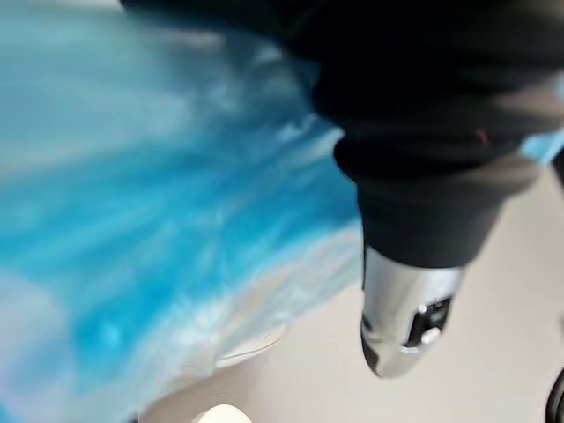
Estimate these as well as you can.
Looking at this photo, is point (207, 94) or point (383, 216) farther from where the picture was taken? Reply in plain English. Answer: The more distant is point (207, 94).
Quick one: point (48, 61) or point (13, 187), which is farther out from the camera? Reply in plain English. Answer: Point (48, 61) is deeper.
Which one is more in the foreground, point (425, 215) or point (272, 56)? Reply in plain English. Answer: Closer: point (425, 215)
